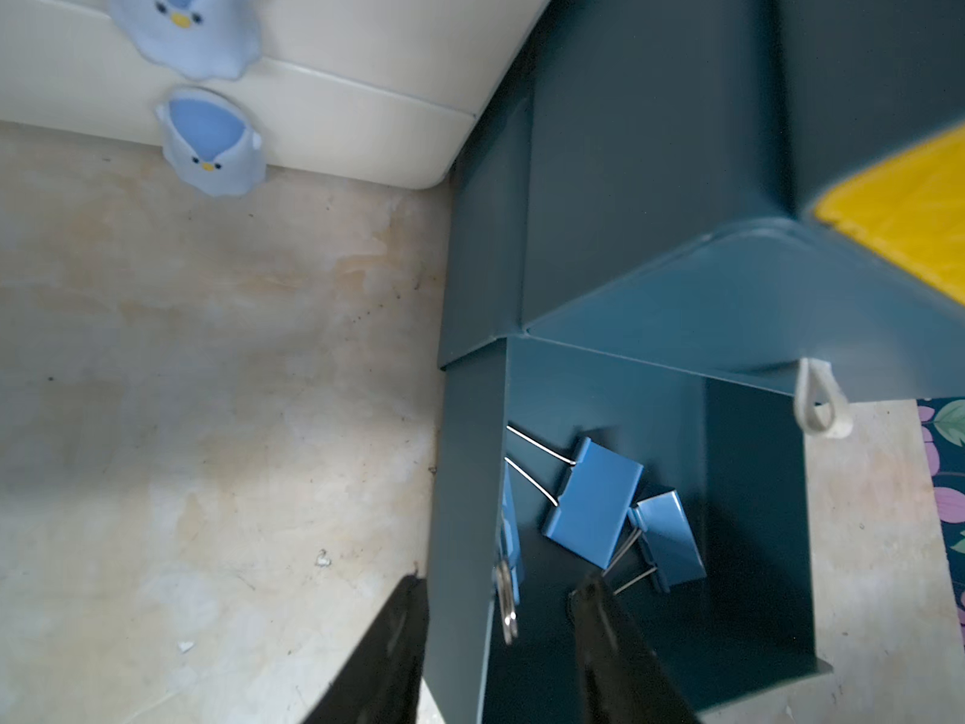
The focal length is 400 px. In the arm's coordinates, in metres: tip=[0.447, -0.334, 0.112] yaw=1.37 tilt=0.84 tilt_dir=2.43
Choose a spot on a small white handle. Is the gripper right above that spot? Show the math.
Small white handle: pixel (813, 378)
Where the gripper would land: (405, 537)
Gap right in the picture ≈ 0.091 m
Gap up in the picture ≈ 0.052 m
Picture right, in the arm's axes = (cos(yaw), sin(yaw)) = (cos(1.37), sin(1.37)) = (0.199, 0.980)
Picture up, in the arm's axes = (-sin(yaw), cos(yaw)) = (-0.980, 0.199)
Move = gap right * picture right + gap up * picture up = 0.091 * (0.199, 0.980) + 0.052 * (-0.980, 0.199) = (-0.033, 0.100) m
Target = tip + move = (0.447, -0.334) + (-0.033, 0.100) = (0.414, -0.234) m
Distance to move = sqrt((-0.033)^2 + 0.100^2) = 0.105 m
Lined up (within 0.02 m)? 0.105 >= 0.02, so no
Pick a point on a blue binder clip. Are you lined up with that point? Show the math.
Blue binder clip: pixel (588, 514)
Where the gripper would land: (405, 537)
Gap right in the picture ≈ 0.083 m
Gap up in the picture ≈ 0.007 m
Picture right, in the arm's axes = (cos(yaw), sin(yaw)) = (cos(1.37), sin(1.37)) = (0.199, 0.980)
Picture up, in the arm's axes = (-sin(yaw), cos(yaw)) = (-0.980, 0.199)
Move = gap right * picture right + gap up * picture up = 0.083 * (0.199, 0.980) + 0.007 * (-0.980, 0.199) = (0.010, 0.083) m
Target = tip + move = (0.447, -0.334) + (0.010, 0.083) = (0.457, -0.251) m
Distance to move = sqrt(0.010^2 + 0.083^2) = 0.084 m
Lined up (within 0.02 m)? 0.084 >= 0.02, so no
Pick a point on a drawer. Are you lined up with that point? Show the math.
Drawer: pixel (713, 435)
Where the gripper would land: (405, 537)
Gap right in the picture ≈ 0.189 m
Gap up in the picture ≈ 0.046 m
Picture right, in the arm's axes = (cos(yaw), sin(yaw)) = (cos(1.37), sin(1.37)) = (0.199, 0.980)
Picture up, in the arm's axes = (-sin(yaw), cos(yaw)) = (-0.980, 0.199)
Move = gap right * picture right + gap up * picture up = 0.189 * (0.199, 0.980) + 0.046 * (-0.980, 0.199) = (-0.007, 0.194) m
Target = tip + move = (0.447, -0.334) + (-0.007, 0.194) = (0.440, -0.140) m
Distance to move = sqrt((-0.007)^2 + 0.194^2) = 0.194 m
Lined up (within 0.02 m)? 0.194 >= 0.02, so no
